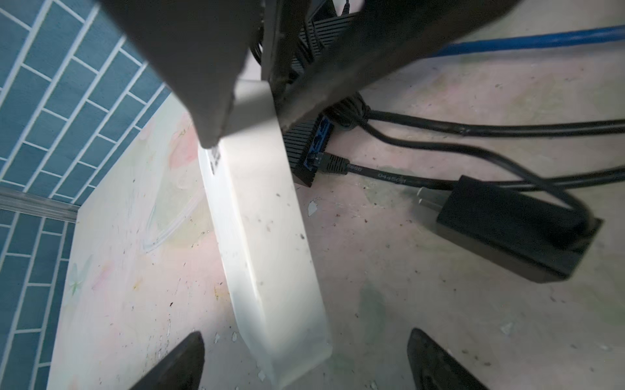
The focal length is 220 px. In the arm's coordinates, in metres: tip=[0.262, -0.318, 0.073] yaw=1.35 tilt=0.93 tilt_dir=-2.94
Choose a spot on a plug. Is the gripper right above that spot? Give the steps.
Plug: at (502, 224)
Where the gripper would land: (349, 325)
Error right in the picture ≈ 0.085 m
Error up in the picture ≈ 0.044 m
Picture right, in the arm's axes = (cos(yaw), sin(yaw)) = (cos(1.35), sin(1.35)) = (0.219, 0.976)
Picture up, in the arm's axes = (-sin(yaw), cos(yaw)) = (-0.976, 0.219)
Move = error right · picture right + error up · picture up = 0.085 · (0.219, 0.976) + 0.044 · (-0.976, 0.219) = (-0.024, 0.093) m
Goal = tip + move = (0.262, -0.318) + (-0.024, 0.093) = (0.238, -0.225) m
Length of the move = √((-0.024)² + 0.093²) = 0.096 m
Lined up (within 0.02 m)? 0.096 ≥ 0.02, so no
